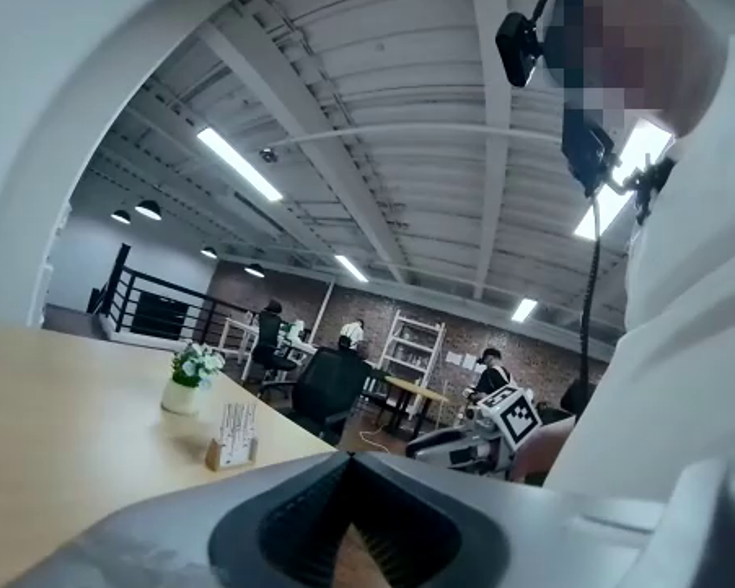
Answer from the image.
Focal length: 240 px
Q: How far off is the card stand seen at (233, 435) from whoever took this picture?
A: 1.3 ft
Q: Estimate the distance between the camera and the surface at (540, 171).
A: 6.4 ft
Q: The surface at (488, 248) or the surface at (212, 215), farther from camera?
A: the surface at (212, 215)
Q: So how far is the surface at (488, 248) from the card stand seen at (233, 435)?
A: 10.7 ft
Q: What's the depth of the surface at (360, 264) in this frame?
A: 16.5 ft
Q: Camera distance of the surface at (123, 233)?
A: 11.6 ft
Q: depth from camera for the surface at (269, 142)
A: 8.9 ft
